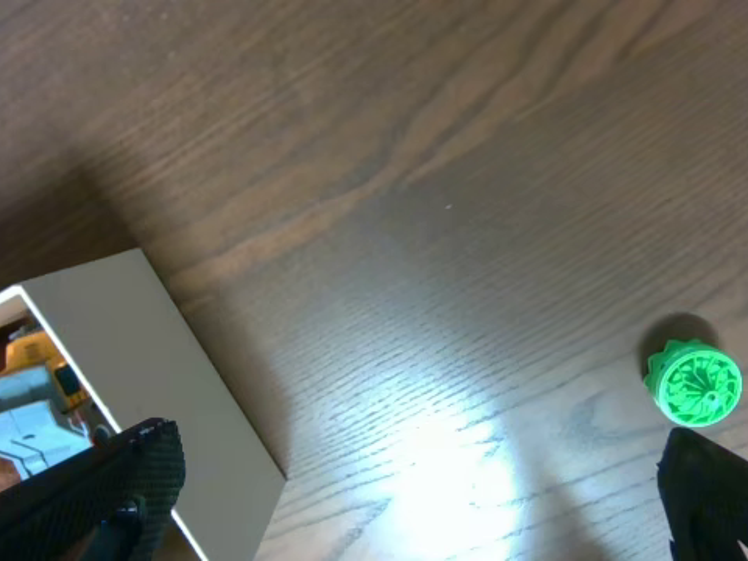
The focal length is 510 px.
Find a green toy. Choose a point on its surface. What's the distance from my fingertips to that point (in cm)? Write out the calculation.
Where the fingertips would meet: at (413, 464), depth ≈ 9.5 cm
Green toy: at (694, 374), depth ≈ 30.6 cm
Forward = object depth − fingertip depth = 30.6 − 9.5 = 21.1 cm
Right of the fingertips ≈ 17.0 cm
Down from the fingertips ≈ 2.4 cm
Distance = √(forward² + right² + down²) = √(21.1² + 17.0² + 2.4²) = 27.2 cm
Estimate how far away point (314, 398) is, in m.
0.339
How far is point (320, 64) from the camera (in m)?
0.296
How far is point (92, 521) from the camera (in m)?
0.073
